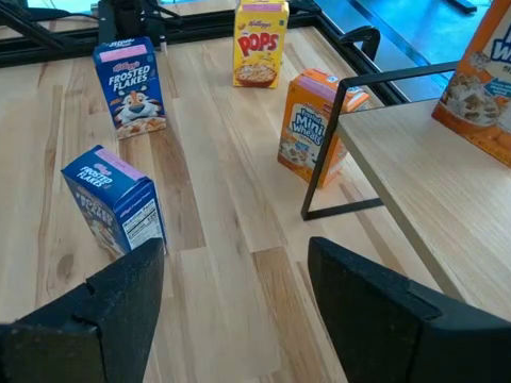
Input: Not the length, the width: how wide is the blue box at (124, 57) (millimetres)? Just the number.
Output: 71
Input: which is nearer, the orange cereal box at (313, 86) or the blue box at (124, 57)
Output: orange cereal box
